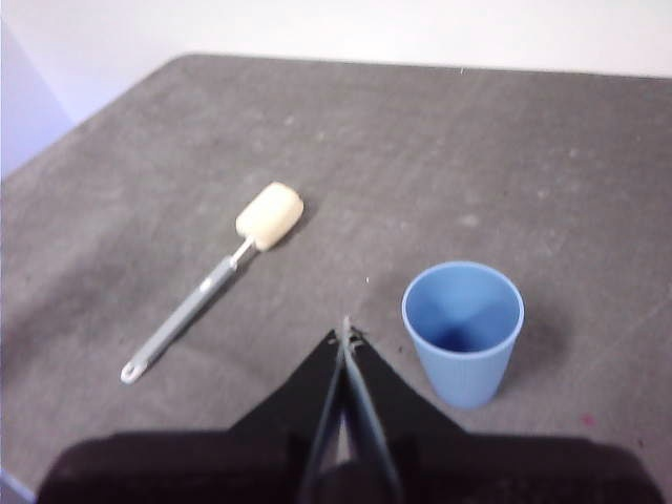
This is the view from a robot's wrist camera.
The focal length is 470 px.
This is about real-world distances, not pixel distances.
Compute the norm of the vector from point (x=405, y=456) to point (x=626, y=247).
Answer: approximately 480 mm
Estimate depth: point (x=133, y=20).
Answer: approximately 1032 mm
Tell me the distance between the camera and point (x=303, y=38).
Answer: approximately 860 mm
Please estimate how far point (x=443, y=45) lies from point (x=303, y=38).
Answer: approximately 264 mm
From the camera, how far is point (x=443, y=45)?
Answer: approximately 744 mm
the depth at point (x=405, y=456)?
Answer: approximately 66 mm
